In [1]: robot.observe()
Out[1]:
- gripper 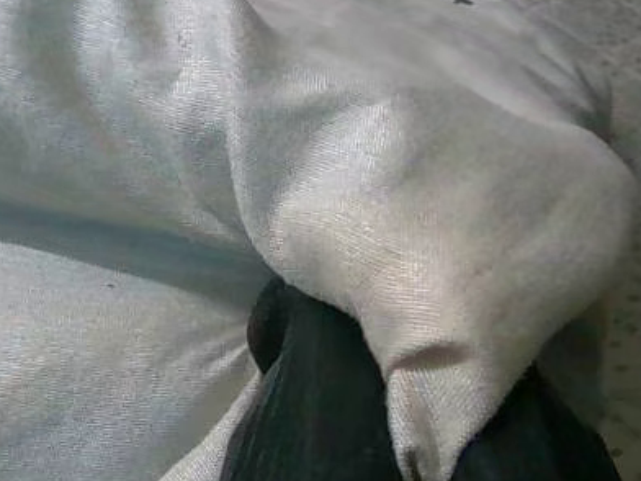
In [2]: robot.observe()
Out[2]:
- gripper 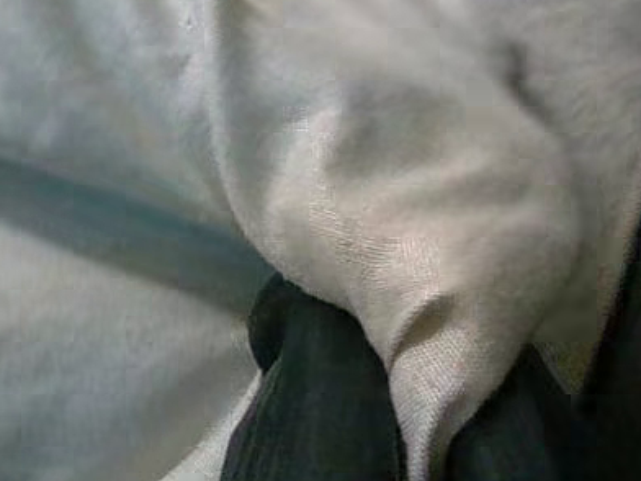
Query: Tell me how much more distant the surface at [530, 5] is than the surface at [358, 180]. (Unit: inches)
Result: ~24.3 inches
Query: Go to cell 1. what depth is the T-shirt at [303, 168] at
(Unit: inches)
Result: ~3.1 inches
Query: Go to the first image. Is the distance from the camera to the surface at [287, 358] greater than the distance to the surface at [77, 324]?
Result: no
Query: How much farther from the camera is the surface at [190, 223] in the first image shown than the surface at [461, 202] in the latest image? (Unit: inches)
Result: 0.8 inches
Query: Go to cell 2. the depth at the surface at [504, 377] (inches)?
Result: ~2.5 inches
